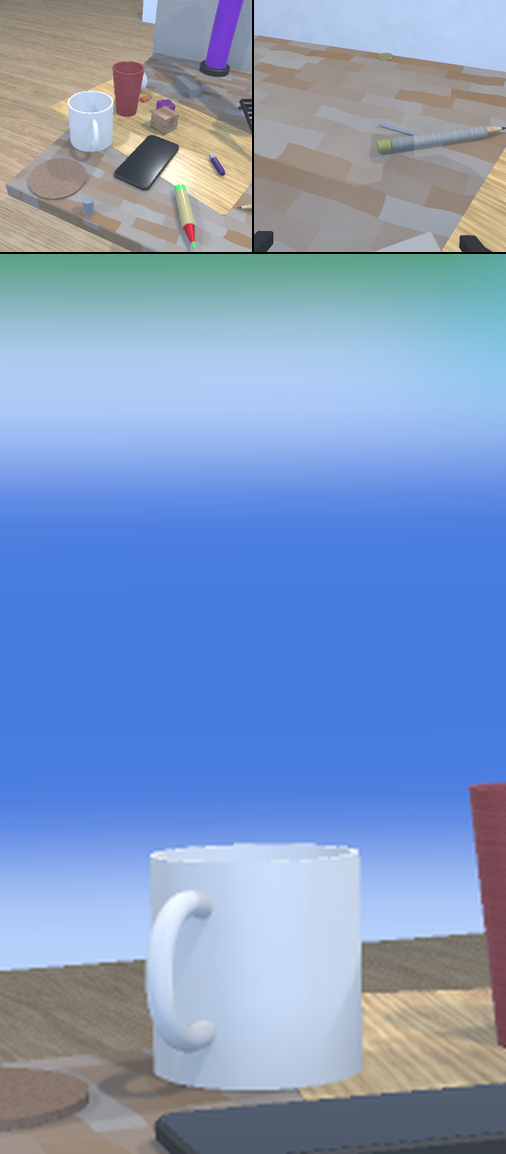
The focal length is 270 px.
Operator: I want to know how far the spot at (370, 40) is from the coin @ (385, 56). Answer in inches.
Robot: 16.9 in
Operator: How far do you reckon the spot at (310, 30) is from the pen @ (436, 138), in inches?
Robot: 28.9 in
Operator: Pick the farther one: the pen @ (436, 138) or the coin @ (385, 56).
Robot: the coin
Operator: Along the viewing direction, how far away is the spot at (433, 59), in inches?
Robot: 29.6 in
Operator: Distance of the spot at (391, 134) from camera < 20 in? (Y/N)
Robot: Y
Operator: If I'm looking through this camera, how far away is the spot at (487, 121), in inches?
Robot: 10.8 in
